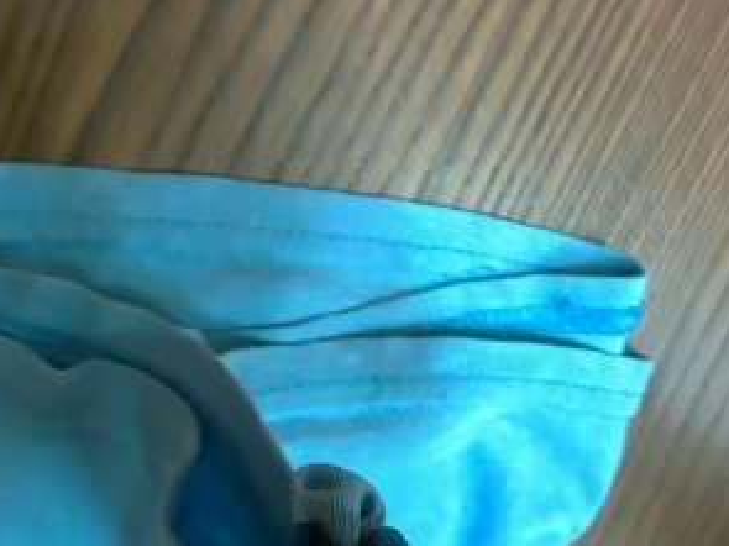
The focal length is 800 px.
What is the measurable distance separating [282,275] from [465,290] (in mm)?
44

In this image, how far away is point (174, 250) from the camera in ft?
0.506

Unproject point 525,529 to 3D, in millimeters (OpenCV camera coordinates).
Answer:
(41, 65, 204)

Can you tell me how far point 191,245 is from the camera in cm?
15.5

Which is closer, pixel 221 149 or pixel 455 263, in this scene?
pixel 221 149

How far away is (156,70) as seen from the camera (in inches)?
5.69

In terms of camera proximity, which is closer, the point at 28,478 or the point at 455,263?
the point at 28,478

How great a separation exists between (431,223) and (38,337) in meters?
0.084

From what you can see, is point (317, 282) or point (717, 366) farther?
point (717, 366)

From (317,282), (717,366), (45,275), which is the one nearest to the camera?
(45,275)

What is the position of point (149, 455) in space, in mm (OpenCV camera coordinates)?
(-41, 35, 152)

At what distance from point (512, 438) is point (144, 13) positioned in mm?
128

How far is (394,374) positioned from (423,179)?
0.044 m

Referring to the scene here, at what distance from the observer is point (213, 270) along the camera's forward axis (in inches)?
6.26

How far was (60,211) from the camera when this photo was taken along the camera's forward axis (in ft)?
0.469

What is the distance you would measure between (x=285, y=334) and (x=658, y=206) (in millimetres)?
101

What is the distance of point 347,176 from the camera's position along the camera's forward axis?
0.546 ft

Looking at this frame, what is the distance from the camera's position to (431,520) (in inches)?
7.67

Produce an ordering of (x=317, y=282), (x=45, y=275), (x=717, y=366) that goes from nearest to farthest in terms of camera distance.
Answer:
1. (x=45, y=275)
2. (x=317, y=282)
3. (x=717, y=366)

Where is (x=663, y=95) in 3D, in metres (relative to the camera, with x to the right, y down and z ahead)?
(0.071, -0.042, 0.192)

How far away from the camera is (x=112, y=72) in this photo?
14.2 centimetres

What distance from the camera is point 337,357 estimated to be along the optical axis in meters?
0.173

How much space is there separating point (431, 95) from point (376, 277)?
0.040 metres
